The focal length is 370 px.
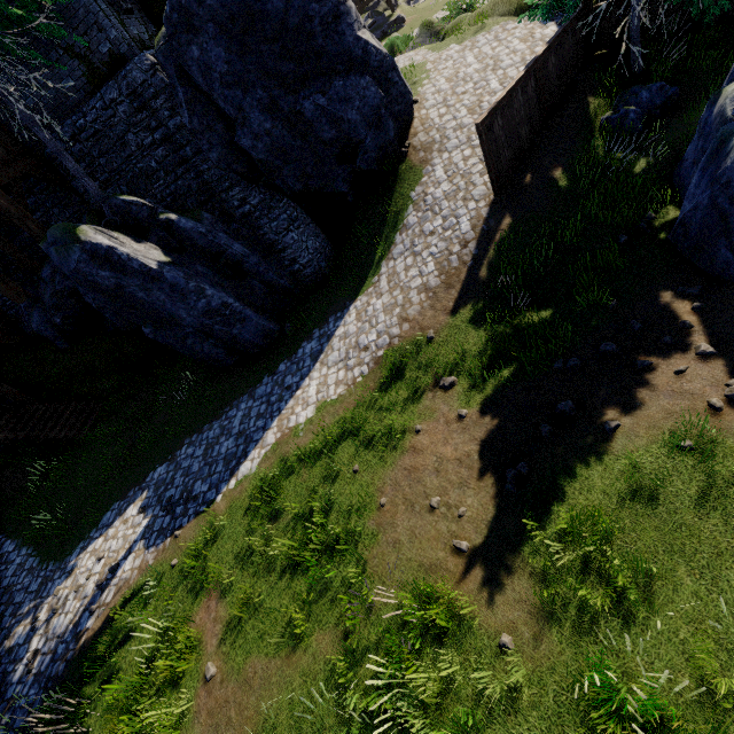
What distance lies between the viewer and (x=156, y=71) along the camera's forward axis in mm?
10992

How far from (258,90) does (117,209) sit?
556 cm

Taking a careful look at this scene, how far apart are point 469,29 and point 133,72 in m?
14.0

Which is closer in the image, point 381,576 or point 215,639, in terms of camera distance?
point 381,576

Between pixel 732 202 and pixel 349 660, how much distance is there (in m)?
9.84

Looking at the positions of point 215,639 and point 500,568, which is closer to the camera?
point 500,568

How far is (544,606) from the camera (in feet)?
16.2

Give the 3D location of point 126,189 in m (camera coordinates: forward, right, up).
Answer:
(13.15, -8.61, 6.35)

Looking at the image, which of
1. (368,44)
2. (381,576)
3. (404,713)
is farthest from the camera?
(368,44)

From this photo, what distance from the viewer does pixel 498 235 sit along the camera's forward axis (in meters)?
9.66

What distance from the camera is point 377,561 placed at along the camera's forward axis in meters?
6.62

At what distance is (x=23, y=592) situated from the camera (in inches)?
433

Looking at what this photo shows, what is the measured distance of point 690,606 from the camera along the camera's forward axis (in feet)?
14.2

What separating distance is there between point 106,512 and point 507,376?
41.8 feet

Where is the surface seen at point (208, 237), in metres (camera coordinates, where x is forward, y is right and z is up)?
(12.05, -5.21, 4.24)

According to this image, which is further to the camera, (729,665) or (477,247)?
(477,247)

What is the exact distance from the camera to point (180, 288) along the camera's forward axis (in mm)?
11102

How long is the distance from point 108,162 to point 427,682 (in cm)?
1684

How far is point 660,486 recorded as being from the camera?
5.13m

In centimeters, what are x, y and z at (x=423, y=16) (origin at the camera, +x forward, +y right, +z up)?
(3953, 611, 3774)

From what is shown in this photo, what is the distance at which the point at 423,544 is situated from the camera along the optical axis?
6.43 m

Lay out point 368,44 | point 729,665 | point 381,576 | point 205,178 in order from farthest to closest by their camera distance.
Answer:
point 205,178
point 368,44
point 381,576
point 729,665

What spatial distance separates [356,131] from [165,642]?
14.1 m
